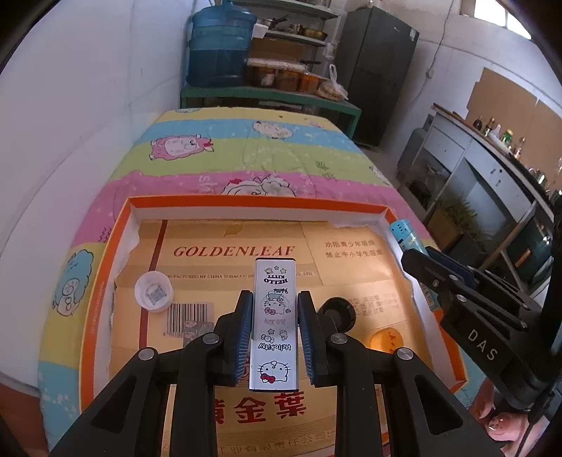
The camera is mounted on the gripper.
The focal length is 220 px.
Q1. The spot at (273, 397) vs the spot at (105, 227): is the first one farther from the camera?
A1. No

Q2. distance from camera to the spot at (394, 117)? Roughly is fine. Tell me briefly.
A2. Relative to the camera, the spot at (394, 117) sits at a depth of 70 inches.

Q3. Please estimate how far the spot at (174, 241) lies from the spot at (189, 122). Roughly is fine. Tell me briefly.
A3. The 3D distance between the spot at (174, 241) and the spot at (189, 122) comes to 14 inches.

